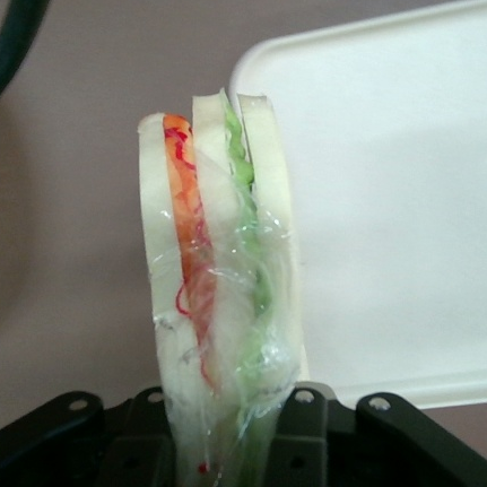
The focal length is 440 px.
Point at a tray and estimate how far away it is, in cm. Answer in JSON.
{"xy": [453, 216], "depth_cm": 29.5}
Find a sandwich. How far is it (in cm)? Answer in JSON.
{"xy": [217, 272], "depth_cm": 13.1}
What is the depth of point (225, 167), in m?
0.151
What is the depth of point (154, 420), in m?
0.106
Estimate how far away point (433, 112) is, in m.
0.284
